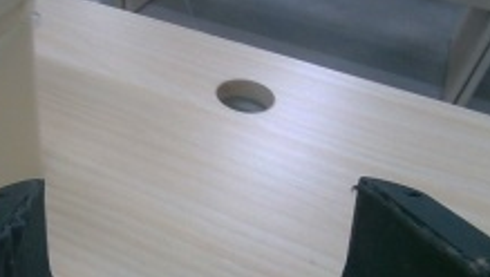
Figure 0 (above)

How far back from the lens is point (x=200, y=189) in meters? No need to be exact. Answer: 0.33 meters.
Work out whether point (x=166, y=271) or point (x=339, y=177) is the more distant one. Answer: Point (x=339, y=177).
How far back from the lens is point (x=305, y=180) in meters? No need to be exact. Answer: 0.36 meters.
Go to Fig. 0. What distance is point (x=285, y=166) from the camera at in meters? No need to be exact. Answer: 0.36 meters.
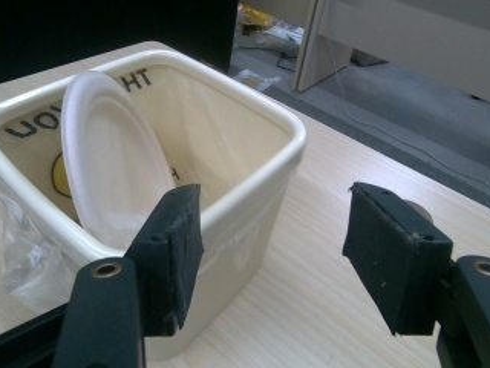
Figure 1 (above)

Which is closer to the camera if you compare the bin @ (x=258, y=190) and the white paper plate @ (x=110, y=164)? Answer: The bin.
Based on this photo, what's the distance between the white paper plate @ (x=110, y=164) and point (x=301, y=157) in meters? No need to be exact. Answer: 0.13 meters.
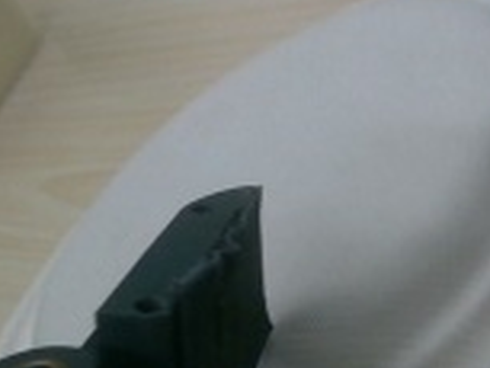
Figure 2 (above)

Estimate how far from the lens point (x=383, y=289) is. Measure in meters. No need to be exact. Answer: 0.12 meters.
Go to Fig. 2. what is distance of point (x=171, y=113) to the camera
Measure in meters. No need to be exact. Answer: 0.29 meters.
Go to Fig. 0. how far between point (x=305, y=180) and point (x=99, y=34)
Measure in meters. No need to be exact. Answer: 0.25 meters.
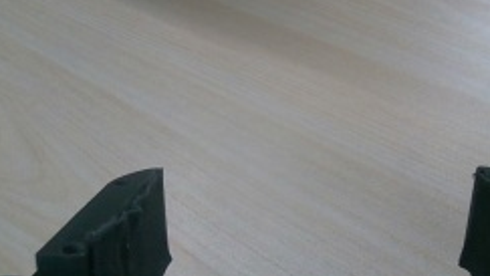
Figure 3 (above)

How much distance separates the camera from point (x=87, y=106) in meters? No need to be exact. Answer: 0.20 meters.
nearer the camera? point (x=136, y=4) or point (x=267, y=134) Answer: Point (x=267, y=134).
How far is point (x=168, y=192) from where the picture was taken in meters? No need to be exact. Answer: 0.16 meters.
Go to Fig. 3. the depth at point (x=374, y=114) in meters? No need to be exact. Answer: 0.18 meters.
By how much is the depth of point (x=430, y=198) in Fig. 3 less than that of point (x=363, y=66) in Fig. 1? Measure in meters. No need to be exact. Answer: 2.07 meters.
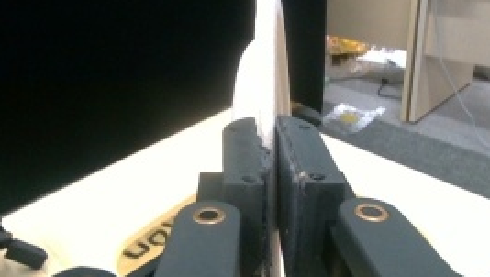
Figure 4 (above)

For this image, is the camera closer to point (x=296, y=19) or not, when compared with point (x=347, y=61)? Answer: Yes.
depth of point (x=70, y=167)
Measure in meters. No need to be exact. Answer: 1.19 meters.
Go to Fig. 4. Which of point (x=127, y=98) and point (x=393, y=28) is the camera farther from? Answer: Point (x=393, y=28).
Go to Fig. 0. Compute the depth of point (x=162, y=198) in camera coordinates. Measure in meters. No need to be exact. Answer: 0.32 meters.
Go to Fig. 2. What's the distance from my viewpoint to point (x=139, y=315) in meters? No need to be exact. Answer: 0.07 meters.
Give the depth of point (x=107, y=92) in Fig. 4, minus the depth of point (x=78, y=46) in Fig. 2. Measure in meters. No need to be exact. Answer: 0.84 meters.
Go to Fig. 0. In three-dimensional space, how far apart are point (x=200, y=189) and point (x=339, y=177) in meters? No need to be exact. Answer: 0.10 meters.
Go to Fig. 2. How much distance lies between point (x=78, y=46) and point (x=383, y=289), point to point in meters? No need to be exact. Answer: 0.28 meters.
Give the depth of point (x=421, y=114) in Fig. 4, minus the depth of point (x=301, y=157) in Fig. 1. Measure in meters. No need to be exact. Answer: 1.63 meters.
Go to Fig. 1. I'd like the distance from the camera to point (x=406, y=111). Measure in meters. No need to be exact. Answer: 1.86 meters.
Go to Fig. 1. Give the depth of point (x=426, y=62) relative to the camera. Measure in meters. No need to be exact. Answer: 1.40 meters.
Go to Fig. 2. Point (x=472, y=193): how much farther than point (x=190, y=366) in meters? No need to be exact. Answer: 0.04 meters.
